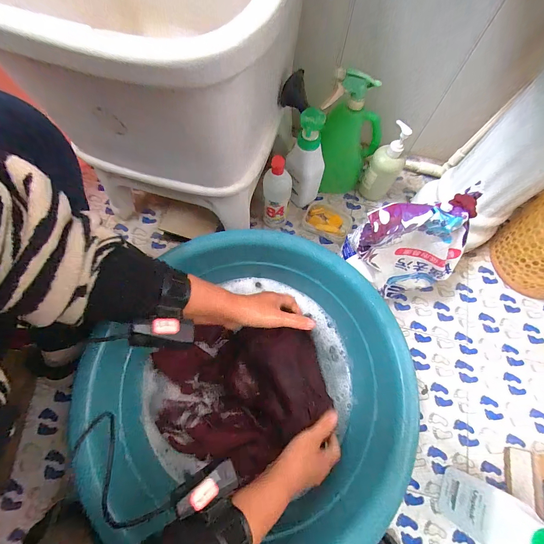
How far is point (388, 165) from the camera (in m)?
0.611
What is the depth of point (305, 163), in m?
0.568
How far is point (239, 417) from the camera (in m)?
0.429
